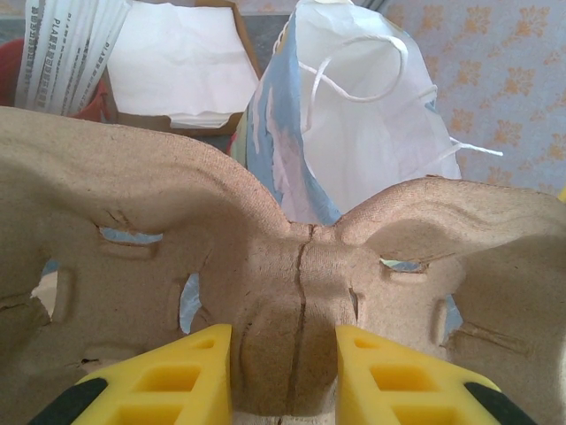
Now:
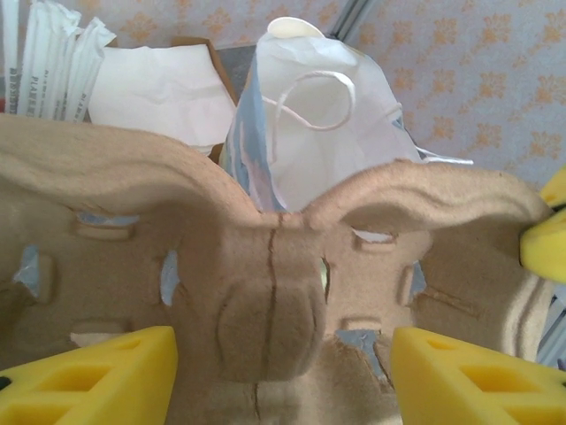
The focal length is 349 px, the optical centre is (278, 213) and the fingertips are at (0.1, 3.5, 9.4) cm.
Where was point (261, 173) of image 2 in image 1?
[290, 141]
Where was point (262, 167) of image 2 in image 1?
[292, 135]
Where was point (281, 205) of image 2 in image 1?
[312, 175]
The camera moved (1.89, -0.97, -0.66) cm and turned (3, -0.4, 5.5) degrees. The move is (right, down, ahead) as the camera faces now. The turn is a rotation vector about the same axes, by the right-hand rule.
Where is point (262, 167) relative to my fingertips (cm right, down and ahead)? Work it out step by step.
In image 1: (292, 135)
Lens distortion: small
Corrected for the turn = (292, 135) rotated by (-3, 0.4, -5.5) degrees = (288, 153)
Disparity in x = 288 - 262 = 26 px
Pixels from centre = 288 - 278 = 10 px
Depth = (focal length * move right - pixels from centre * move ahead) / disparity = (349 * 1.89 - 10 * (-0.66)) / 26 = (659.61 - (-6.6)) / 26 = 666.21 / 26 = 25.6 cm
Right of the camera = (x - centre x) * depth / focal length = (262 - 278) * 25.6 / 349 = -1.2 cm
Down from the camera = (y - centre y) * depth / focal length = (167 - 213) * 25.6 / 349 = -3.4 cm
Offset = (right, down, depth) - fingertips = (-1.2, -3.4, 25.6) - (0.1, 3.5, 9.4) = (-1.3, -6.9, 16.2) cm
Would the fingertips close on that exact spot? no
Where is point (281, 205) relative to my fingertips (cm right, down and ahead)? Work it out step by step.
In image 1: (312, 175)
Lens distortion: small
Corrected for the turn = (312, 175) rotated by (-3, 0.4, -5.5) degrees = (311, 190)
Disparity in x = 311 - 281 = 30 px
Pixels from centre = 311 - 278 = 33 px
Depth = (focal length * move right - pixels from centre * move ahead) / disparity = (349 * 1.89 - 33 * (-0.66)) / 30 = (659.61 - (-21.78)) / 30 = 681.39 / 30 = 22.7 cm
Right of the camera = (x - centre x) * depth / focal length = (281 - 278) * 22.7 / 349 = 0.2 cm
Down from the camera = (y - centre y) * depth / focal length = (205 - 213) * 22.7 / 349 = -0.5 cm
Offset = (right, down, depth) - fingertips = (0.2, -0.5, 22.7) - (0.1, 3.5, 9.4) = (0.1, -4.0, 13.3) cm
Would the fingertips close on that exact spot? no
